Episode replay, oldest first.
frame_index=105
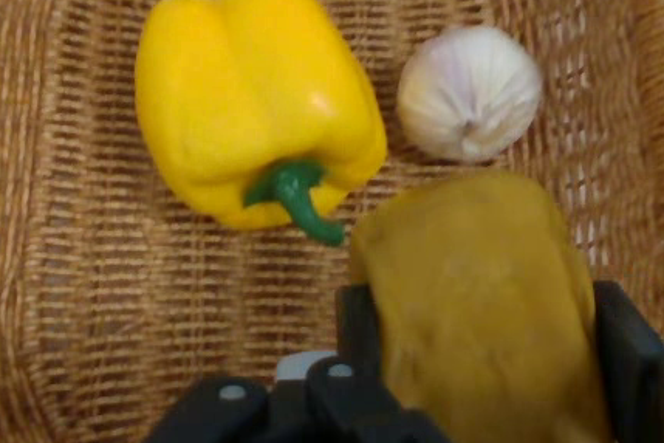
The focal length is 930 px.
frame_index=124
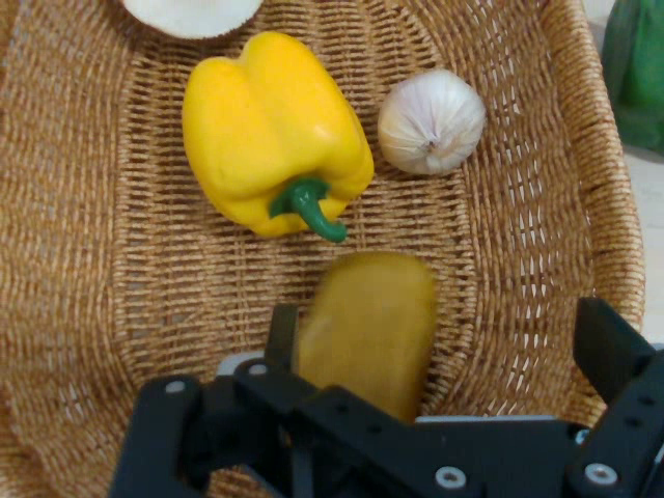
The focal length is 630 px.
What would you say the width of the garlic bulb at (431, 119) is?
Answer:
That'd be about 1.8 in.
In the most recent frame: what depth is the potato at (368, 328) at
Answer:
About 10.3 in.
